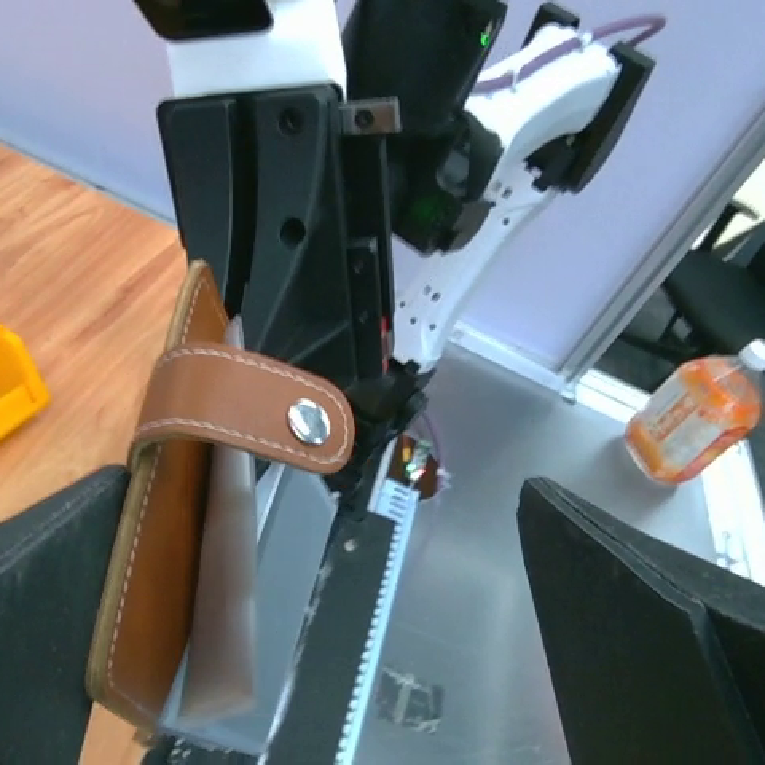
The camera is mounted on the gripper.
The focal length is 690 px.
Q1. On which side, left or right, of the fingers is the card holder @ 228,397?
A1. left

